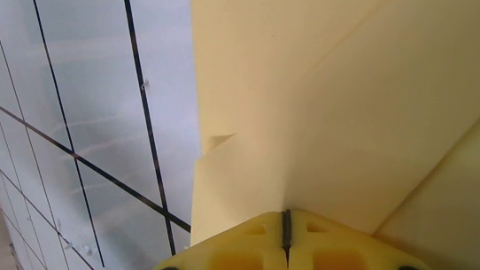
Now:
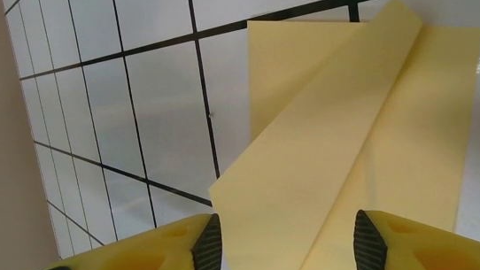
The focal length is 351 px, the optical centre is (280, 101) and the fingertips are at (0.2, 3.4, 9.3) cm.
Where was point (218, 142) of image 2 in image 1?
[155, 125]
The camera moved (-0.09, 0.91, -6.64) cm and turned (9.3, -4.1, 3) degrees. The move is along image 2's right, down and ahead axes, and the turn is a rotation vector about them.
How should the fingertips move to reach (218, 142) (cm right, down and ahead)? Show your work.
Match in image 1: (155, 125)
Lens distortion: small
Without the rotation = (155, 125) rotated by (-9.3, 4.1, -3) degrees = (183, 188)
Shift in y = 188 − 142 = 46 px
Pixels from centre = 188 − 101 = 87 px
Depth = (focal length × move down − pixels from centre × move ahead) / shift = (351 × 0.91 − 87 × (-6.64)) / 46 = (319.41 − (-577.68)) / 46 = 897.09 / 46 = 19.5 cm
Right of the camera = (x − centre x) × depth / focal length = (218 − 280) × 19.5 / 351 = -3.4 cm
Down from the camera = (y − centre y) × depth / focal length = (142 − 101) × 19.5 / 351 = 2.3 cm
From the fingertips = (right, down, depth) − fingertips = (-3.4, 2.3, 19.5) − (0.2, 3.4, 9.3) = (-3.6, -1.1, 10.2) cm
Between the fingers? no
